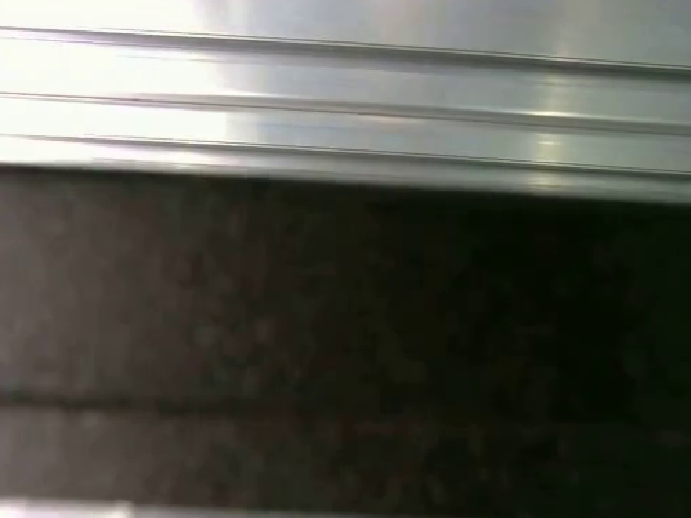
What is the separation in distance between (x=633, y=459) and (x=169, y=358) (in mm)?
151

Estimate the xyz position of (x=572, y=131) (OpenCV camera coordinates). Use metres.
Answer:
(0.082, -0.046, 0.200)

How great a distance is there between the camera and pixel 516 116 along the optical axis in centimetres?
20.0

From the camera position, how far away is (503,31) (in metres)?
0.20

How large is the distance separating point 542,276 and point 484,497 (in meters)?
0.07

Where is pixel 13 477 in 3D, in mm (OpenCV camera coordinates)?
(-103, 68, 164)

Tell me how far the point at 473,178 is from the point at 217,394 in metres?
0.12

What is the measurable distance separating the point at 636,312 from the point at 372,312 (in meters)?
0.09

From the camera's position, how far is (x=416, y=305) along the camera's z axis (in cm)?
17.6

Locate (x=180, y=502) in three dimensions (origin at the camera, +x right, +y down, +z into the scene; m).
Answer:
(-0.051, 0.075, 0.165)

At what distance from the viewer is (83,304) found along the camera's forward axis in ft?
0.57

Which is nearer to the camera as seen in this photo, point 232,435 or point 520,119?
point 232,435

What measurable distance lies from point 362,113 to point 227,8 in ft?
0.21

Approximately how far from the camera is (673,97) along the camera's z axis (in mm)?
202

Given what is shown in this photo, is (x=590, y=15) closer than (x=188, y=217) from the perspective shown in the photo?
No

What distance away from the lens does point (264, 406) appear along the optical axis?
17.0 cm

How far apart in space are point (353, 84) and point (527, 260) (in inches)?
3.42

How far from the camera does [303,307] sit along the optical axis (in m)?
0.17

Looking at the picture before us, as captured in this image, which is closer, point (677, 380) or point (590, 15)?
point (677, 380)

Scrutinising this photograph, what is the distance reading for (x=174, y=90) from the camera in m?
0.20

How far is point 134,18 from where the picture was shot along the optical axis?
0.653 feet
